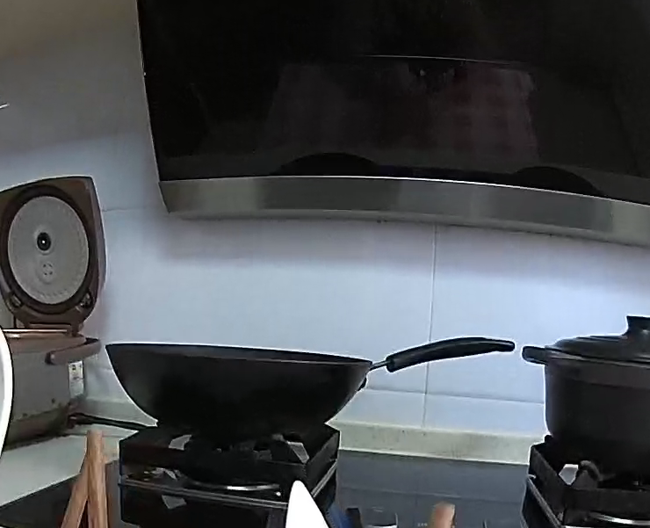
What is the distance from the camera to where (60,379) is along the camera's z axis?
29.26 inches

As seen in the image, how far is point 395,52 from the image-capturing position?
710mm

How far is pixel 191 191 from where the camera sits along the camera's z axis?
2.779ft

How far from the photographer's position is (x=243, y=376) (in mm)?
495

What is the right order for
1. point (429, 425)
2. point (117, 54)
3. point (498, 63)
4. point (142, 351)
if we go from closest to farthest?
point (142, 351) < point (498, 63) < point (429, 425) < point (117, 54)

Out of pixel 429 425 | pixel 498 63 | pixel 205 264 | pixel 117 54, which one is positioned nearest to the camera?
pixel 498 63

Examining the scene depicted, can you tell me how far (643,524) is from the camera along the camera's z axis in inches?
16.49

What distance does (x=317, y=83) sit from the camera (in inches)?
29.39

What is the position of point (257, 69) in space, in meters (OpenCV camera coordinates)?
(-0.094, -0.287, 0.753)

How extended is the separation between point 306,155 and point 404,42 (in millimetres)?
219

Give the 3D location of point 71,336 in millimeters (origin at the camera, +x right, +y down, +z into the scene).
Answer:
(-409, 101, 805)

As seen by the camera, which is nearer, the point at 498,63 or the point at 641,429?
the point at 641,429

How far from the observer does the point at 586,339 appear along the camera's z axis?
527 mm

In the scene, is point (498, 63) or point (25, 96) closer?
point (498, 63)

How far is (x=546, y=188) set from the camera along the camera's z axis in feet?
2.424

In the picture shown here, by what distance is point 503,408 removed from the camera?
82.2 centimetres

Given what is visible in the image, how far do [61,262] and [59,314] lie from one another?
0.095 m

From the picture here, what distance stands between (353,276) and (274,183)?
0.656ft

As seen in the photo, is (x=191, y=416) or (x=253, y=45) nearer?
(x=191, y=416)

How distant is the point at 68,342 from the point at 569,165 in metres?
0.790

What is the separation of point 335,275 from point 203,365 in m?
0.425

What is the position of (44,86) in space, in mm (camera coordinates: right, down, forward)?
(-613, -434, 1068)

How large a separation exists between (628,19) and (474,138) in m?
0.297
